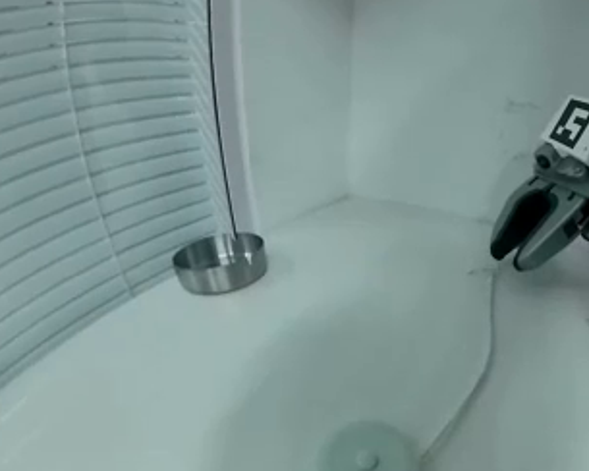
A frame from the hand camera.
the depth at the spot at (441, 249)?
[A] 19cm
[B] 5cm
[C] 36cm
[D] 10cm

[C]

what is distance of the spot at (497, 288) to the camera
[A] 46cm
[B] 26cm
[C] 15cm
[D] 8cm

[B]

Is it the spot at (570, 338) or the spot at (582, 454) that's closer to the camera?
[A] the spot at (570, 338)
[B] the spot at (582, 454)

[B]

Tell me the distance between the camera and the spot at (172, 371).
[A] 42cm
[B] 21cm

[B]

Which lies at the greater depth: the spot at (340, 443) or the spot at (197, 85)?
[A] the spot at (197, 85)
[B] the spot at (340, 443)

[A]

